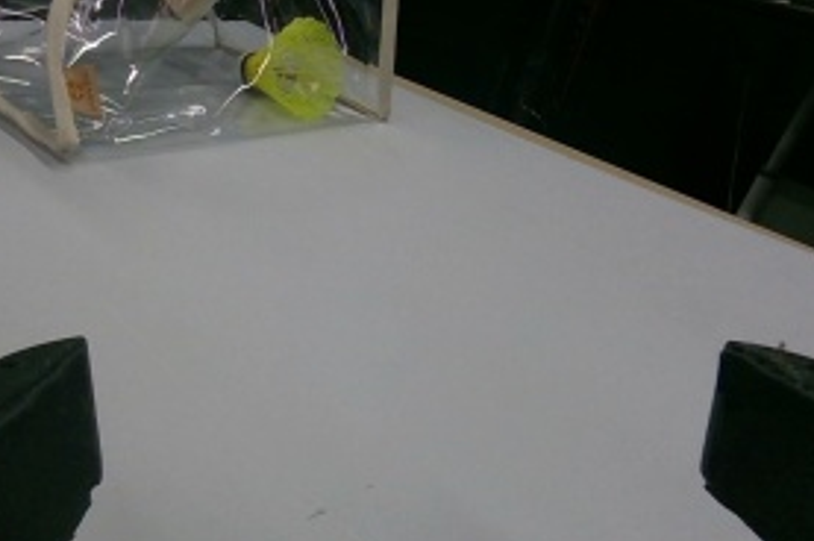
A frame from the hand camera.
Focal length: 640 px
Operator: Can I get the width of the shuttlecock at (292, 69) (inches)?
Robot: 2 inches.
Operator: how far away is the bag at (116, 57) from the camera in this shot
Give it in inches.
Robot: 16 inches.
